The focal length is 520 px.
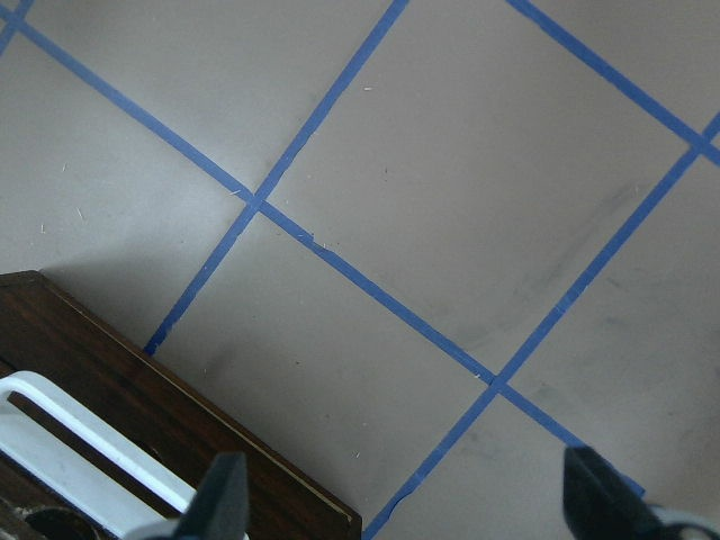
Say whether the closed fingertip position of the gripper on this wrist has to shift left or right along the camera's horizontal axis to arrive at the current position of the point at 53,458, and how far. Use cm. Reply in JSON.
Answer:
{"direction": "left", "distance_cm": 17.8}

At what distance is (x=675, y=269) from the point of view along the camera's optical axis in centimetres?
40.0

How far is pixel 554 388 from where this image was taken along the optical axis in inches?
16.45

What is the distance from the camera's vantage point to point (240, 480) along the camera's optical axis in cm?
13.9

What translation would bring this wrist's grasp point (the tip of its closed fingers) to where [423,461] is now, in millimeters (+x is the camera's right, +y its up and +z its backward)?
(39, -99, -272)

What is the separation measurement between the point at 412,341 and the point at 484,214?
0.115 m

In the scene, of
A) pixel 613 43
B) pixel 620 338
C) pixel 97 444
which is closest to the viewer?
pixel 97 444

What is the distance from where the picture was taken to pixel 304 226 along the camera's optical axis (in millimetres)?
414

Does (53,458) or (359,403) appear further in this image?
(359,403)

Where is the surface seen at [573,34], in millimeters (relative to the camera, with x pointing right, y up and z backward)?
(156, 175, -383)

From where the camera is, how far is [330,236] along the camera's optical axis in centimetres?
41.4

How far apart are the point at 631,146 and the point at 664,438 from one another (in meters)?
0.232

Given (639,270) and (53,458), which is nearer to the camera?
(53,458)

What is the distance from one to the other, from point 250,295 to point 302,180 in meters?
0.102

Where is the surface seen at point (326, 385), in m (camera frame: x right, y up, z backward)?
(-0.028, -0.093, -0.429)

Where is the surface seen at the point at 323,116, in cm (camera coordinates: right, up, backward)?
(-2.9, 12.0, -40.2)

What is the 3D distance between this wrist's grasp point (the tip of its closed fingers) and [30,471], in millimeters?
214

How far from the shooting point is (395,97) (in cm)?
39.7

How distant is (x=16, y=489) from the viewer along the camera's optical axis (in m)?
0.255

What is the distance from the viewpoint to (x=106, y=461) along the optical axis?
0.311m

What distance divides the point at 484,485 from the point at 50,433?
32.1 cm

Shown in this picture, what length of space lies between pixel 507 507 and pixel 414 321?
0.578 feet

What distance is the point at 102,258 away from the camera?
0.428 m

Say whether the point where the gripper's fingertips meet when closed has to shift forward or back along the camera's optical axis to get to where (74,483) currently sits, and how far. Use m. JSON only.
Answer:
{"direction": "forward", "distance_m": 0.115}

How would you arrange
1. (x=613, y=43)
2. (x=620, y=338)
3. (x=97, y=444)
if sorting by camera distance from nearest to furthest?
(x=97, y=444)
(x=613, y=43)
(x=620, y=338)

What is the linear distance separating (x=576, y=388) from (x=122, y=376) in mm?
350
